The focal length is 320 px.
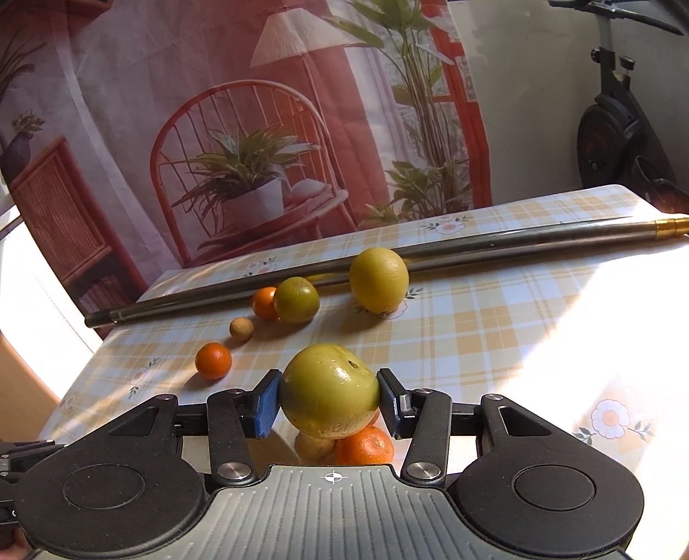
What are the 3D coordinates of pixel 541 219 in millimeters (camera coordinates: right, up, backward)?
(267, 103, -333)

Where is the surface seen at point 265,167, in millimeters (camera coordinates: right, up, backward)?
(-141, 293, -655)

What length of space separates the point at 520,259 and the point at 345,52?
0.628 m

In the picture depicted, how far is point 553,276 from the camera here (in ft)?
0.826

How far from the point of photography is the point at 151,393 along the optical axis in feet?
1.052

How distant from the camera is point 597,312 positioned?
201 mm

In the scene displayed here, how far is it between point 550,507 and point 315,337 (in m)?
0.273

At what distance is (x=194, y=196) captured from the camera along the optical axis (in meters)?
0.630

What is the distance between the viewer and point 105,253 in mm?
594

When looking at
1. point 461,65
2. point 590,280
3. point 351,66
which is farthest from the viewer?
point 461,65

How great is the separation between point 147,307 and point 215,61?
0.511 m

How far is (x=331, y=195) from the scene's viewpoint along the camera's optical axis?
74.5cm

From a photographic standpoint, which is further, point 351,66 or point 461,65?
point 461,65

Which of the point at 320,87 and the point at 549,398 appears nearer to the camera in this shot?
the point at 549,398

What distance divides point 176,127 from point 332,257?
45.5 centimetres

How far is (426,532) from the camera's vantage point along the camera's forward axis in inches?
1.65

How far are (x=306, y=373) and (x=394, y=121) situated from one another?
775mm

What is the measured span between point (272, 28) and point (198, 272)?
55.1 centimetres

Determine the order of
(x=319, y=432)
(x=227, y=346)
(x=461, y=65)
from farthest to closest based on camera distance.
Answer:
1. (x=461, y=65)
2. (x=227, y=346)
3. (x=319, y=432)

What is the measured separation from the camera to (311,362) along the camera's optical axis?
0.124 m

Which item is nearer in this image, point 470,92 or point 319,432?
point 319,432

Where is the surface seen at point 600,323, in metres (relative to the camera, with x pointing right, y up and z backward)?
(0.219, -0.018, -0.192)

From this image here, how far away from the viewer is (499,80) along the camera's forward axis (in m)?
0.905
